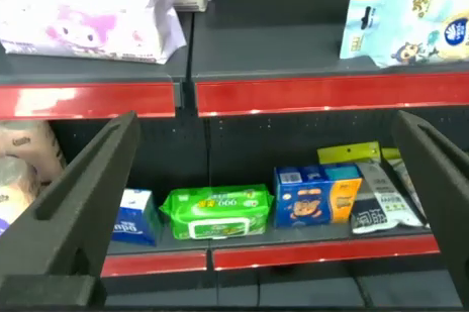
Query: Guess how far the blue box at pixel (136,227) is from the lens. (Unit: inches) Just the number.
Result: 22.6
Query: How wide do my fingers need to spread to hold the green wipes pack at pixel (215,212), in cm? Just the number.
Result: 9.4
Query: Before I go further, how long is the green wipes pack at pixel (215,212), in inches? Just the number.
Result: 7.2
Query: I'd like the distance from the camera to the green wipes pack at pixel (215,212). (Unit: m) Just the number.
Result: 0.596
